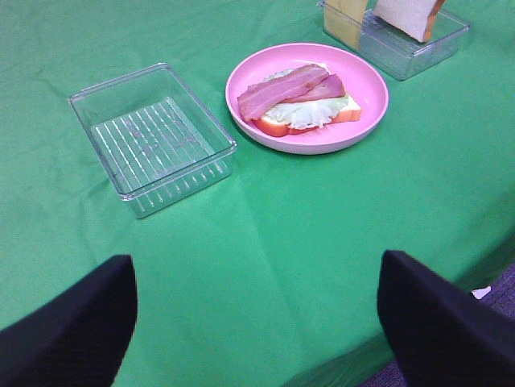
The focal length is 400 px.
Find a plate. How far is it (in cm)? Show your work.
Location: (364, 82)
Edge pixels: (226, 98), (388, 98)
Size in pixels = 388 - 226 = 162 px
Physical size ~ 20.7 cm
Distance = focal length * physical size / size in pixels = 400 * 20.7 / 162 = 51.1 cm
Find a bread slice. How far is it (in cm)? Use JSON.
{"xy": [414, 16], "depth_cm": 62.5}
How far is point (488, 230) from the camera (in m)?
0.42
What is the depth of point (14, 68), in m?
0.61
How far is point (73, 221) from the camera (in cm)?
42.8
